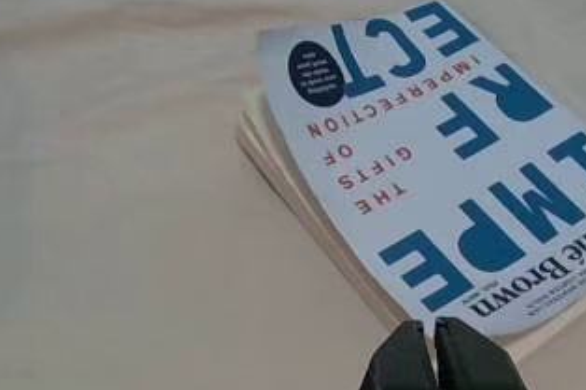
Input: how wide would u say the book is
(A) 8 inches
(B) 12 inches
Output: A
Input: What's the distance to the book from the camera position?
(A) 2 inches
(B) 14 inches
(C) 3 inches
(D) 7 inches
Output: B
